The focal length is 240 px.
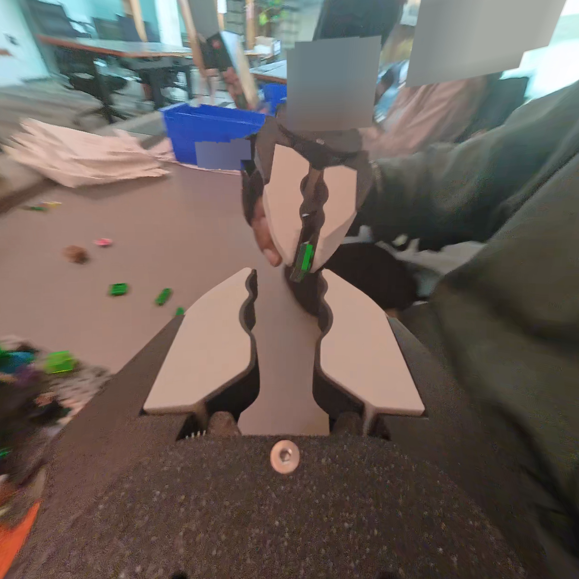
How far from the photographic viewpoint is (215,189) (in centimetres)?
50.6

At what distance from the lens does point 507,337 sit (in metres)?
0.20

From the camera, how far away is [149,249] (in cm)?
34.1

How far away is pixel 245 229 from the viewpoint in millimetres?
411

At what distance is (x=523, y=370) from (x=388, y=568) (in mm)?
218

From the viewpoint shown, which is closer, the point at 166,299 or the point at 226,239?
the point at 166,299

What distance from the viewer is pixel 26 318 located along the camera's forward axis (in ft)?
0.79

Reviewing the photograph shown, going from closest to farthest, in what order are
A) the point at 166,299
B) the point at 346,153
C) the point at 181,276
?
the point at 346,153 < the point at 166,299 < the point at 181,276

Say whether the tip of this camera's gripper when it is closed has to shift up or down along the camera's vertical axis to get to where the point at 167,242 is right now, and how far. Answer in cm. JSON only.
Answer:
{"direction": "up", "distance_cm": 5.9}

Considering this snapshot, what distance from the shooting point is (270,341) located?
0.26 m

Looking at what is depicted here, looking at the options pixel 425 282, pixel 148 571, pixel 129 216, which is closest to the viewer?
pixel 148 571

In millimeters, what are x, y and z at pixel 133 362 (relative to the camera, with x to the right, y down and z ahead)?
(-46, 22, 72)

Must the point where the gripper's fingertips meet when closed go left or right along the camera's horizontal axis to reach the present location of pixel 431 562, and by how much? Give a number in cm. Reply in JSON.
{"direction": "right", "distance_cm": 2.3}

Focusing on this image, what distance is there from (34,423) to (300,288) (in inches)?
10.02

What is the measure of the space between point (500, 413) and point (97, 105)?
5.22 metres

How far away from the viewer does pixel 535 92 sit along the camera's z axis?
2.21m

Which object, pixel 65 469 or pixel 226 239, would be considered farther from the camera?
pixel 226 239

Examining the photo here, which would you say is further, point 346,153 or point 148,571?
point 346,153

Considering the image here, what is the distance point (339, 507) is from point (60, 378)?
257 millimetres

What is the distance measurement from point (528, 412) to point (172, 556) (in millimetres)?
228

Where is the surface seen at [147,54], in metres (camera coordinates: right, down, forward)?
(-1.453, -2.411, 2.488)

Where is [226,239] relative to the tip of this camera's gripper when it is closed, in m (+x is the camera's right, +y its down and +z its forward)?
(-0.097, -0.068, 0.237)

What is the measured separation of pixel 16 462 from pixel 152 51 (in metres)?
3.99

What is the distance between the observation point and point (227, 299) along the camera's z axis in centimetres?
10.1

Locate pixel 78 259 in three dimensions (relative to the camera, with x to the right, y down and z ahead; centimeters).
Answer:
(-26.2, -3.7, 30.1)

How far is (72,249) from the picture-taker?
0.976 ft

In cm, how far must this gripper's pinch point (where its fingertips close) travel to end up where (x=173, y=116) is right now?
58.7
